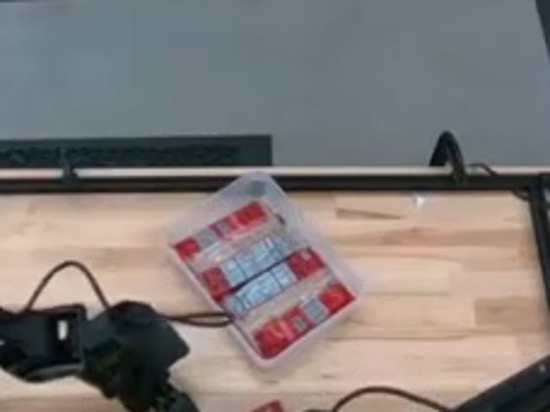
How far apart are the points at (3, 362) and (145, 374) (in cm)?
17.9
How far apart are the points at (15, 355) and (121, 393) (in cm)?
15.5
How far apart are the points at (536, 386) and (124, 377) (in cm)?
47.7
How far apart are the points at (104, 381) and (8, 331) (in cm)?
15.2
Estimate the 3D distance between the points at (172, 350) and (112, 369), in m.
0.078
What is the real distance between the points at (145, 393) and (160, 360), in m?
0.046
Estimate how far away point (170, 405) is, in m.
0.901
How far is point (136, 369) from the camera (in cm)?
94.1
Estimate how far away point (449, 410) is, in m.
0.721
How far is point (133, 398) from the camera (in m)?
0.949
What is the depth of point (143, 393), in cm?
94.8
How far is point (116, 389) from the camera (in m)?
0.934
